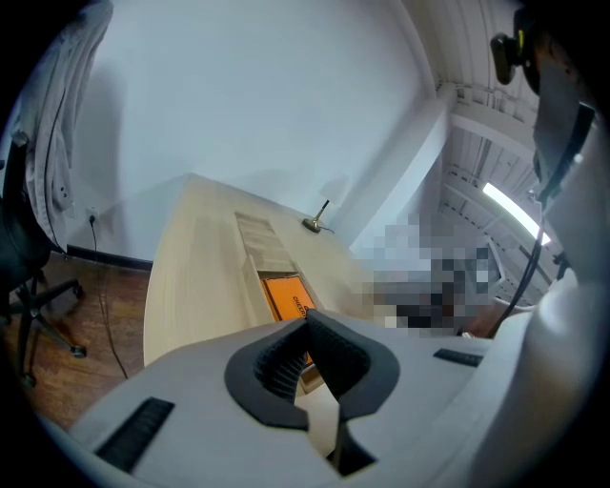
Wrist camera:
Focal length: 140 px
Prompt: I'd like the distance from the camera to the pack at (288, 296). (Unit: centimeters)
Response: 22.9 cm

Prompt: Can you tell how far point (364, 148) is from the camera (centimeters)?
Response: 97.5 cm

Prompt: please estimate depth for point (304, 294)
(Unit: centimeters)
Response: 25.7 cm

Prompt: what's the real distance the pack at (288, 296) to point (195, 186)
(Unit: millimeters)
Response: 589 mm

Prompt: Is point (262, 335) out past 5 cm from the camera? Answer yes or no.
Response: yes

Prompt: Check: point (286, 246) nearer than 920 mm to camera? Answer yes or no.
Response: yes

